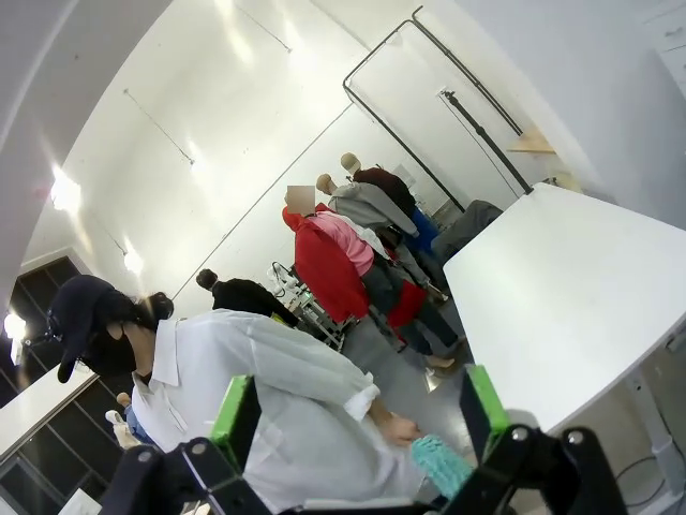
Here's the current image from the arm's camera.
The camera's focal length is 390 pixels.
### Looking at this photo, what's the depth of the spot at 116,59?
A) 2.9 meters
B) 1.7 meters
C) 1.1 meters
A

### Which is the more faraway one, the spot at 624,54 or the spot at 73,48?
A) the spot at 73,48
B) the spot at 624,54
A

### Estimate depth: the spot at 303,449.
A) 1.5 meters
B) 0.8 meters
B

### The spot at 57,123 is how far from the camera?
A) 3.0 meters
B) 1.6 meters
A

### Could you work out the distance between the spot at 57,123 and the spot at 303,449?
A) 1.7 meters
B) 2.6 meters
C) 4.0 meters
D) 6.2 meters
C

